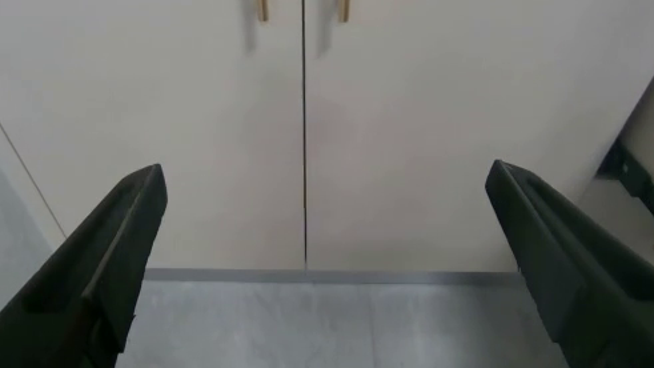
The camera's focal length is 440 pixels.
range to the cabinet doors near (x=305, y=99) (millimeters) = 546
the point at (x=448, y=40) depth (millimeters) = 501
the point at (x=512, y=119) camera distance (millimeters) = 575
